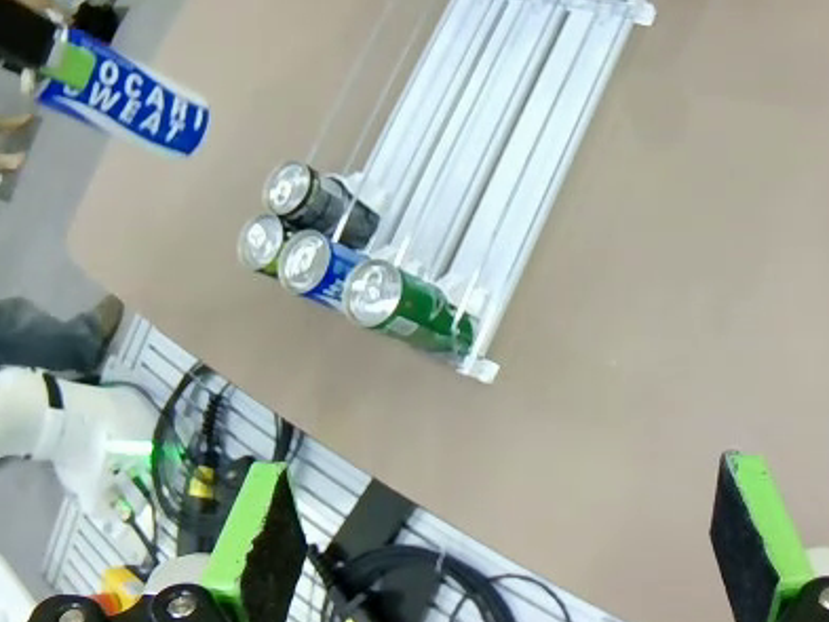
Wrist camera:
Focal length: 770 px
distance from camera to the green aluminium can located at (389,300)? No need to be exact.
0.55 meters

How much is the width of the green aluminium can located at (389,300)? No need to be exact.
0.04 meters

